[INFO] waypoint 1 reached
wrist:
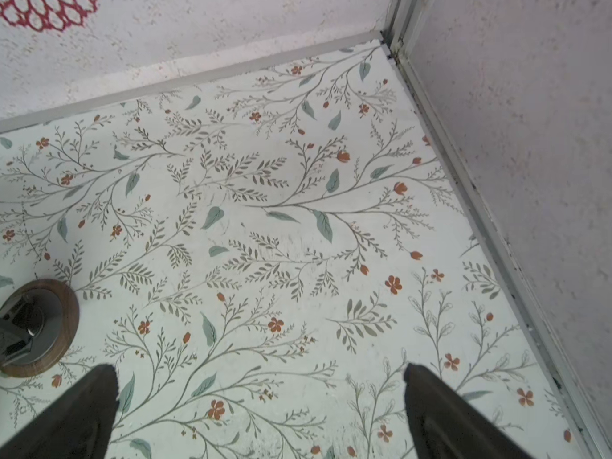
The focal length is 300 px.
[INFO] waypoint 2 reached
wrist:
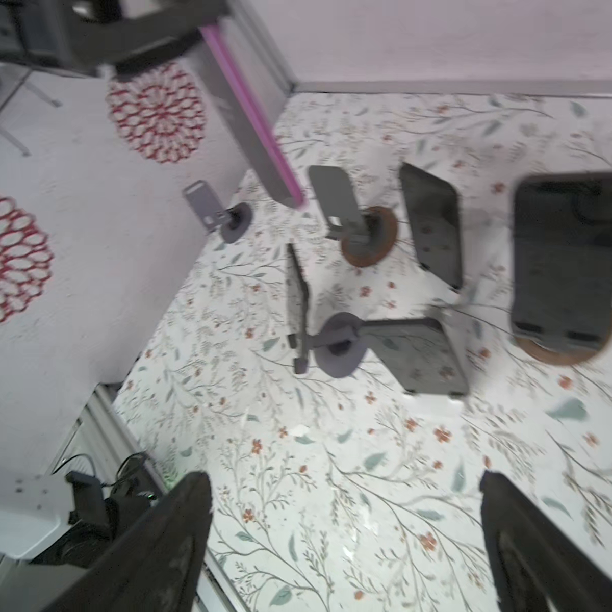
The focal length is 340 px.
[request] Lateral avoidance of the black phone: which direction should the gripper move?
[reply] left
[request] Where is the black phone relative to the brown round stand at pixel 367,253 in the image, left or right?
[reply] right
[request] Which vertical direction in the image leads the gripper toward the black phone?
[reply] up
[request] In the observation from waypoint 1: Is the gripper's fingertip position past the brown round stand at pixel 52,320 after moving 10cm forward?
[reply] no
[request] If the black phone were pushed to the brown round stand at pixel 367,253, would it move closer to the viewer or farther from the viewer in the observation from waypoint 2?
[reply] farther
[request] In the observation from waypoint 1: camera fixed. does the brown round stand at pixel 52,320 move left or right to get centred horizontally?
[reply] right
